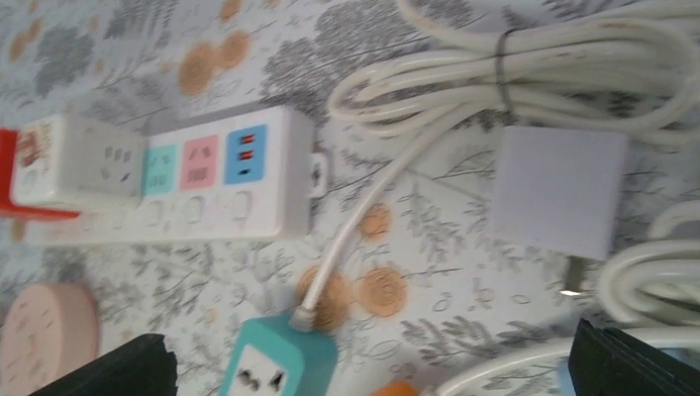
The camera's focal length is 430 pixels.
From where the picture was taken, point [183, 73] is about 0.366 metres away.
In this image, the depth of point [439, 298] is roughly 0.218 metres.
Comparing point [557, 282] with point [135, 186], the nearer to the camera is point [557, 282].
